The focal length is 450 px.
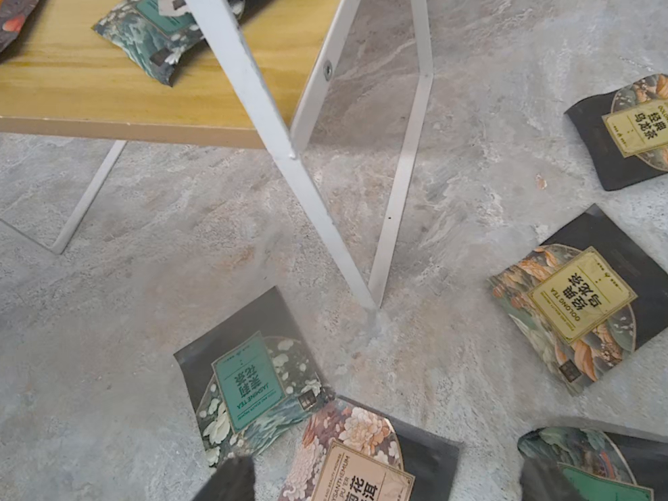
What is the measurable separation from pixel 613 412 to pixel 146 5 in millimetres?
303

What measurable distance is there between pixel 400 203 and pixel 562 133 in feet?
0.42

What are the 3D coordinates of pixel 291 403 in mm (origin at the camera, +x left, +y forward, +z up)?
(23, 290, -86)

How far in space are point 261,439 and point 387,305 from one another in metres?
0.11

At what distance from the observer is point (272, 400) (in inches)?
11.60

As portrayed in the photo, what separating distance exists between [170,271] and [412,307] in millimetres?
195

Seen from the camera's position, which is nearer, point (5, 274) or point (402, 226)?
point (402, 226)

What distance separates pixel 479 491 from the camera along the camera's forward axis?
23.9cm

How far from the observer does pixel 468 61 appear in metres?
0.38

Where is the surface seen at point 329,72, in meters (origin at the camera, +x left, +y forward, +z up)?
(0.001, 0.183, 0.068)

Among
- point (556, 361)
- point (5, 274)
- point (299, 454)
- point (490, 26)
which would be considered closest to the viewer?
point (556, 361)

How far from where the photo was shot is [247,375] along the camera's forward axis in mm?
308

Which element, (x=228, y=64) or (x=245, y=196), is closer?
(x=228, y=64)

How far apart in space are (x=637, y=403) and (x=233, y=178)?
1.066 feet

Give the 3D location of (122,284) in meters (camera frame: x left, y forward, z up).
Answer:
(0.163, 0.382, -0.023)

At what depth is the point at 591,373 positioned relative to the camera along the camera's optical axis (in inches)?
9.49

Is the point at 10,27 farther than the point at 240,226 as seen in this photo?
No

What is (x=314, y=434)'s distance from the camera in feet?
0.92

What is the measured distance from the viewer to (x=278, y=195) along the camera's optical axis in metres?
0.37

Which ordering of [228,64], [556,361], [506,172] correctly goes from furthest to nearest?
[506,172], [556,361], [228,64]

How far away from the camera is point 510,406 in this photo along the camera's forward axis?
0.25 meters

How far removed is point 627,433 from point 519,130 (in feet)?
0.66

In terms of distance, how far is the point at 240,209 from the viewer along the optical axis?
379mm
